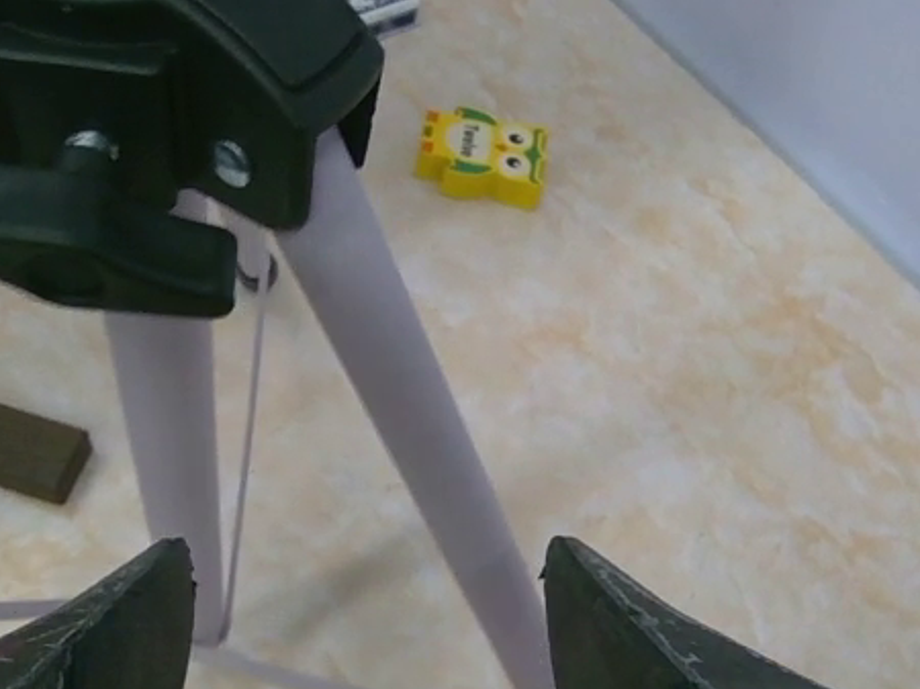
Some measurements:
Is the black hub seen at x=88, y=68 located at the right of the gripper, in this picture? Reply YES or NO. NO.
How far away does the black hub seen at x=88, y=68 sit from the point where this was shot? 3.5 inches.
